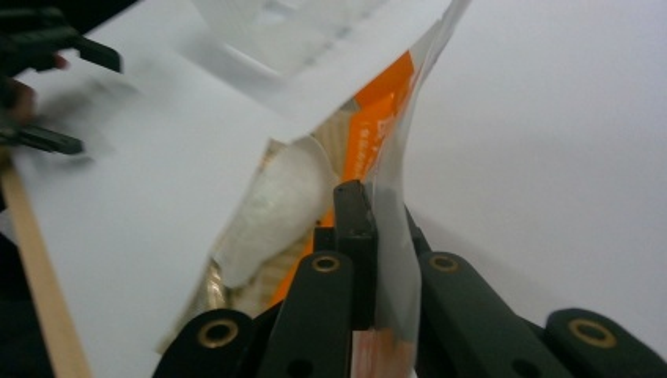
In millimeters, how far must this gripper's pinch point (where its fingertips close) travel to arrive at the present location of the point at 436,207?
107

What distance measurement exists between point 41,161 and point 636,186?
0.465 m

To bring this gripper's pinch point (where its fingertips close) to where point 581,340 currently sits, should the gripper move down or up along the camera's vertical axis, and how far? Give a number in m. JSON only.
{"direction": "down", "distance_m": 0.017}

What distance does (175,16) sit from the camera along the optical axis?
0.421 metres

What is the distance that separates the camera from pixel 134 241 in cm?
24.8

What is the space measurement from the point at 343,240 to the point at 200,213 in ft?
0.634

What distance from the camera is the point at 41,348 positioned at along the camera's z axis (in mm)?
217

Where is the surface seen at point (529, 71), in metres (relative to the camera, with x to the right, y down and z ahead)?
(0.140, -0.083, 0.242)

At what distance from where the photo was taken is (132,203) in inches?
10.56

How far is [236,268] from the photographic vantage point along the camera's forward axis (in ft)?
0.704

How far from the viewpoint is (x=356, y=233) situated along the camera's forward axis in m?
0.083

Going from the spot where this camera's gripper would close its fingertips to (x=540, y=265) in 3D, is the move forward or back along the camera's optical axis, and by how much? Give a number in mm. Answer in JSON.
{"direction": "forward", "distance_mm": 62}

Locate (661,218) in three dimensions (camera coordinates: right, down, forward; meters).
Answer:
(0.166, 0.015, 0.172)

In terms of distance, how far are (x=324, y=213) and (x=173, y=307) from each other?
111mm

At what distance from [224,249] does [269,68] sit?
174 mm

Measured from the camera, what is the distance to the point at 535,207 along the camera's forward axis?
19.1 cm

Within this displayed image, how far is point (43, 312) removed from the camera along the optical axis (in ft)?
0.764

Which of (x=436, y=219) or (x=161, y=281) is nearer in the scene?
(x=436, y=219)

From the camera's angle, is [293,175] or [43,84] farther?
[43,84]

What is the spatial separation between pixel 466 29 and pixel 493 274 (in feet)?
0.672

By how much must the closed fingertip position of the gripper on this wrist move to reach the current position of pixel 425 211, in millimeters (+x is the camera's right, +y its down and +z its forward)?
(47, 7, 93)

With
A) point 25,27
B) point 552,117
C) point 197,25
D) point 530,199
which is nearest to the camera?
point 530,199

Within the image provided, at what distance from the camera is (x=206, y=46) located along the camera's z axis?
1.194ft

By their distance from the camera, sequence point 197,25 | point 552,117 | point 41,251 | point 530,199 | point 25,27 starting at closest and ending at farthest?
point 530,199 → point 552,117 → point 41,251 → point 25,27 → point 197,25

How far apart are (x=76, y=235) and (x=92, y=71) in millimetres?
230

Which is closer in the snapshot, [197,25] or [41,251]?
[41,251]

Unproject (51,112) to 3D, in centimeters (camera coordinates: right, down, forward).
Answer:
(-30.5, -8.2, 36.7)
